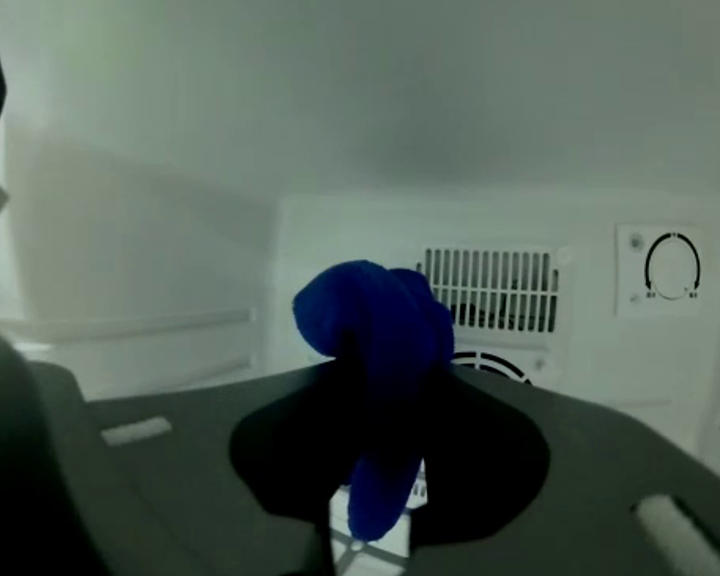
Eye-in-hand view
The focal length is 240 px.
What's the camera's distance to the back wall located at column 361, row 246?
166 millimeters
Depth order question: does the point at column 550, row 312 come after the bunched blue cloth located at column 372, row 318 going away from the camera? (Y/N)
Y
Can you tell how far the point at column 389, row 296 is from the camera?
90 millimeters
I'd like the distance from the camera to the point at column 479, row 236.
128 millimeters
